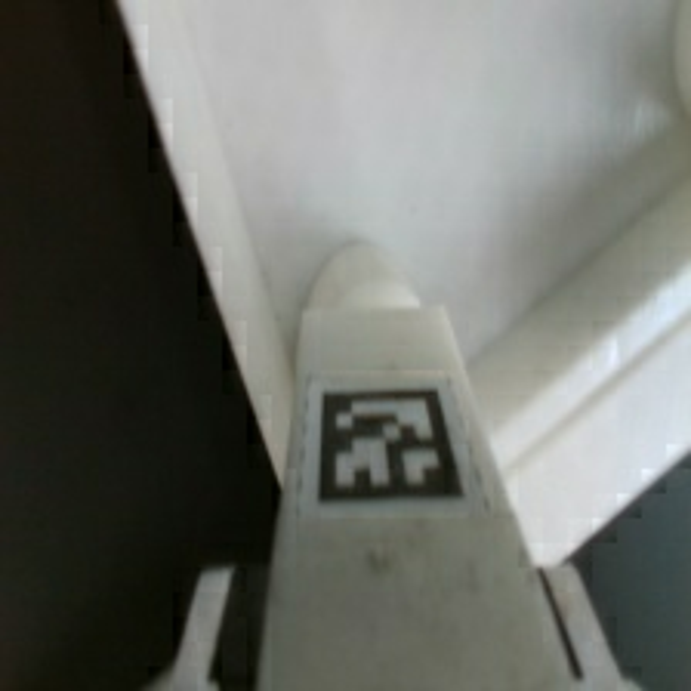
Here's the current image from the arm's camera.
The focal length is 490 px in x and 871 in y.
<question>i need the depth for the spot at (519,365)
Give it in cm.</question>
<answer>The z-distance from the camera to the spot at (519,365) is 13.4 centimeters.</answer>
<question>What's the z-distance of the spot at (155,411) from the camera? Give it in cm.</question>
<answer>The spot at (155,411) has a depth from the camera of 13.9 centimeters.</answer>
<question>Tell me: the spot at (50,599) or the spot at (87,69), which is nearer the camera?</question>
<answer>Depth-wise, of the spot at (50,599) and the spot at (87,69), the nearer is the spot at (87,69).</answer>
